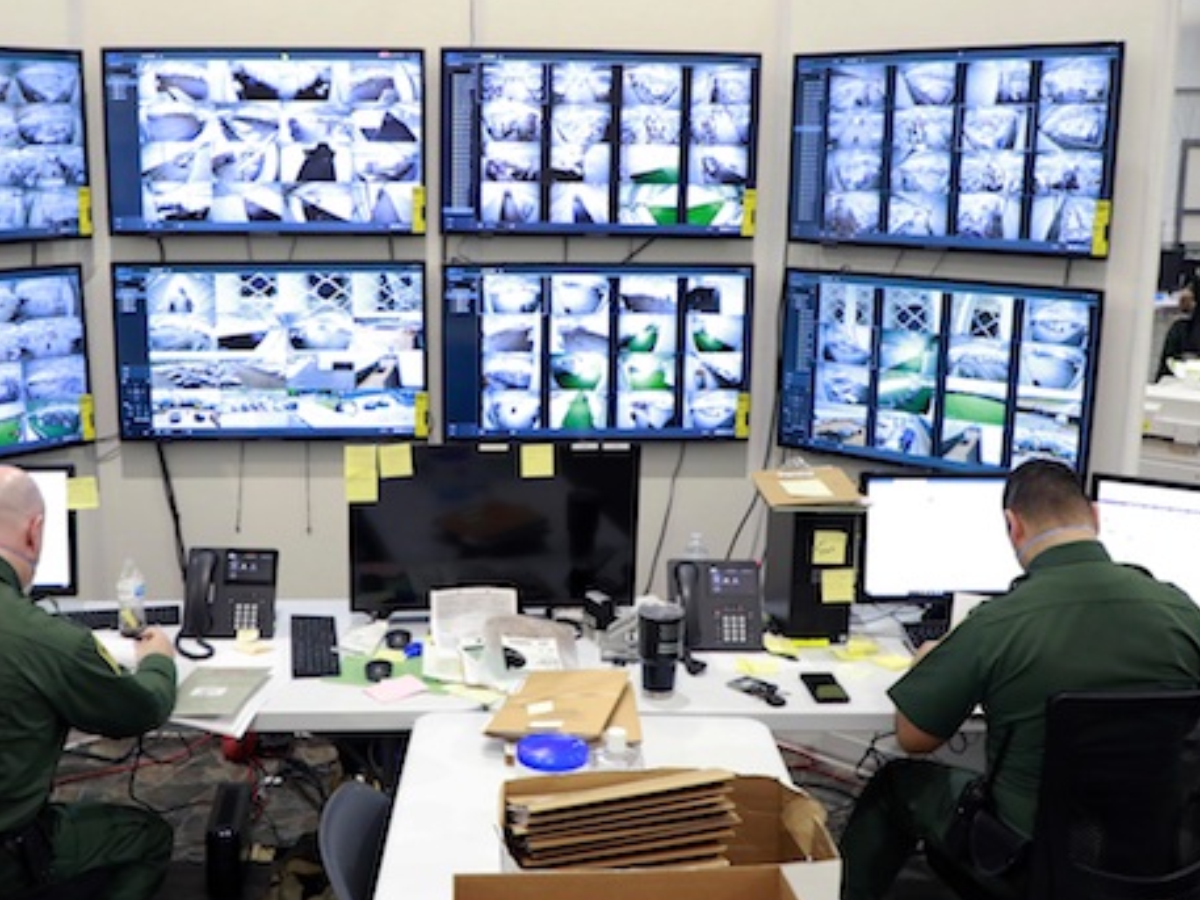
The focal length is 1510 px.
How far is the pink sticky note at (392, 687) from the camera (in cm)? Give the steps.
Opposite edges: (367, 696), (424, 682)
True span parallel to the image plane ≈ 13.6 cm
Span in pixels = √((424 - 367)² + (696 - 682)²) = 59 px
Depth = focal length × true span / span in pixels = 1510 × 13.6 / 59 = 348.1 cm
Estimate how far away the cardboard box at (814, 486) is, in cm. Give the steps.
Opposite edges: (755, 488), (857, 485)
True span parallel to the image plane ≈ 25.8 cm
Span in pixels = √((857 - 755)² + (488 - 485)²) = 102 px
Depth = focal length × true span / span in pixels = 1510 × 25.8 / 102 = 381.9 cm
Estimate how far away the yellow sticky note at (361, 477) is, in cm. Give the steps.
Opposite edges: (360, 444), (362, 503)
True span parallel to the image plane ≈ 15.0 cm
Span in pixels = √((362 - 360)² + (503 - 444)²) = 59 px
Depth = focal length × true span / span in pixels = 1510 × 15.0 / 59 = 383.9 cm
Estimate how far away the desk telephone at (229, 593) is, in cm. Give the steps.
Opposite edges: (184, 593), (276, 593)
True span parallel to the image plane ≈ 24.1 cm
Span in pixels = 276 - 184 = 92 px
Depth = focal length × true span / span in pixels = 1510 × 24.1 / 92 = 395.6 cm
